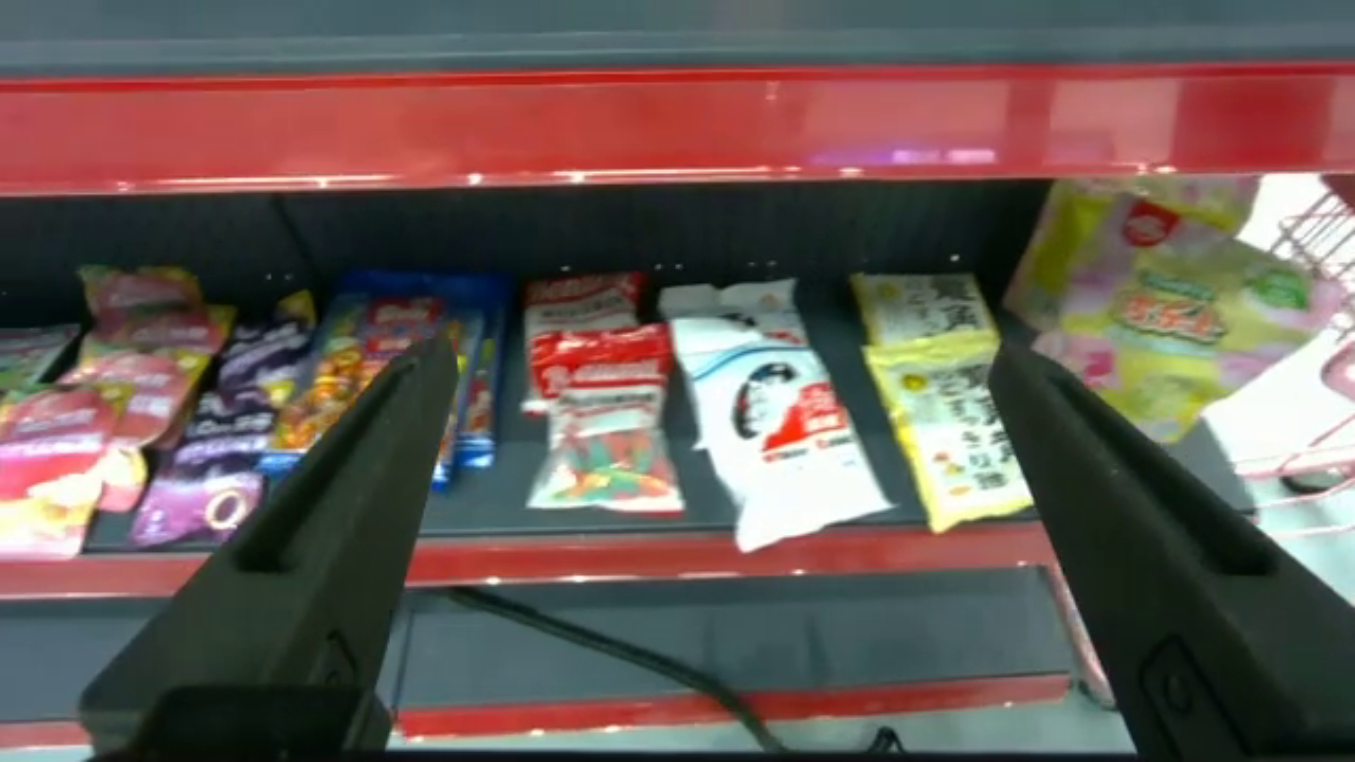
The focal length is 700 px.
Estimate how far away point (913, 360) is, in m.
0.602
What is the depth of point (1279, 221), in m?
0.530
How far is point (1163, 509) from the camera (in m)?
0.089
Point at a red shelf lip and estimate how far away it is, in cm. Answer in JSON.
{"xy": [327, 130], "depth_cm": 24.2}
